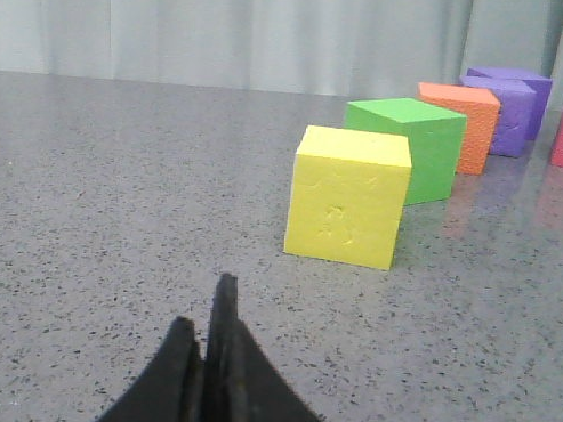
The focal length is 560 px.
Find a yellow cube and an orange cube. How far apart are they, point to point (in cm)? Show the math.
Yellow cube: at (352, 175), depth ≈ 29.5 cm
Orange cube: at (479, 104), depth ≈ 44.1 cm
Offset in the image plane ≈ 15.1 cm
Depth offset = 44.1 − 29.5 = 14.6 cm
Distance = √(offset in the image plane² + depth offset²) = √(15.1² + 14.6²) = 21.0 cm
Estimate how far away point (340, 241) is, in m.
0.312
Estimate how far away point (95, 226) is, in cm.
34.5
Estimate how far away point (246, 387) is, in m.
0.088
